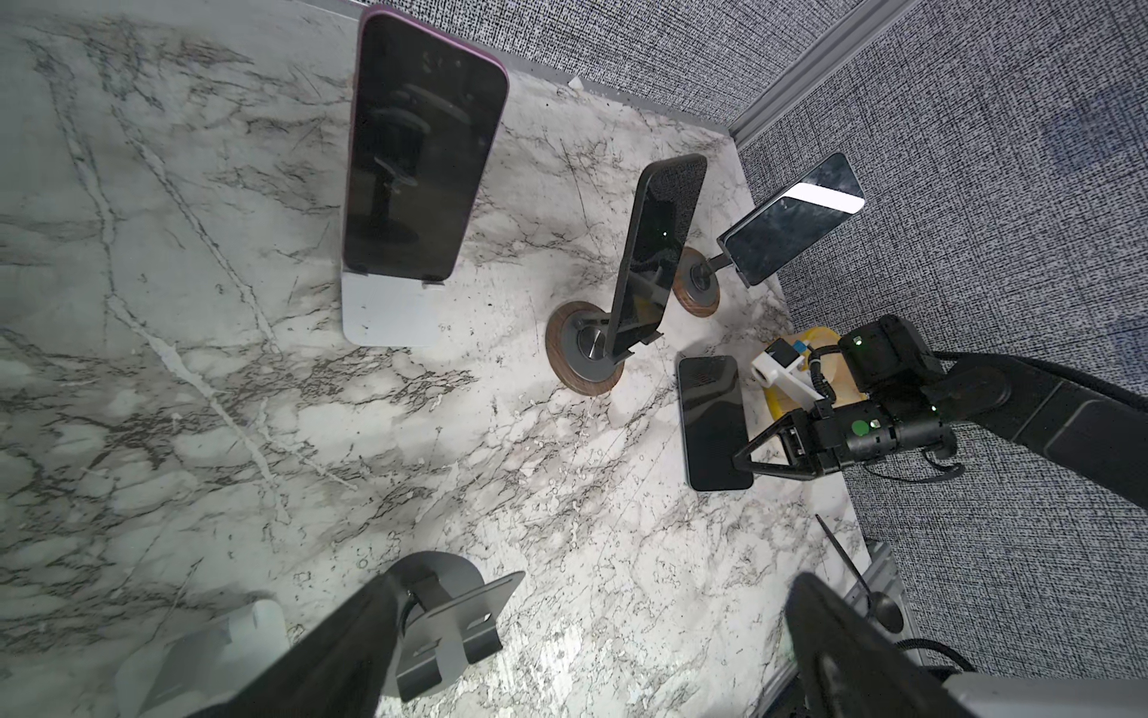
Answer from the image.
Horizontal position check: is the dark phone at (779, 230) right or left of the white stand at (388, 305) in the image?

right

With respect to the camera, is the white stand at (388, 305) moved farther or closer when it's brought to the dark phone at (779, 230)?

farther

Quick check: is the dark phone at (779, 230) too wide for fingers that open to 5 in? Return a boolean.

false

